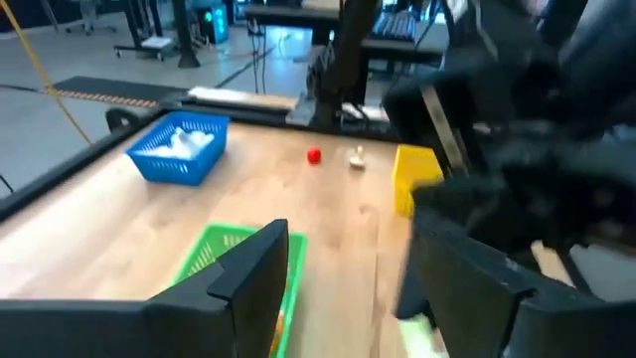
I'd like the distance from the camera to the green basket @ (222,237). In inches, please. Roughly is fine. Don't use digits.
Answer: fourteen inches
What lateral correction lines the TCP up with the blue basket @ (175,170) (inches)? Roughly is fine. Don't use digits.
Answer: nine inches left
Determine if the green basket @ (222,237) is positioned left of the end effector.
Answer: yes
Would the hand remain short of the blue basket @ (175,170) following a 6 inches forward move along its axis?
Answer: yes
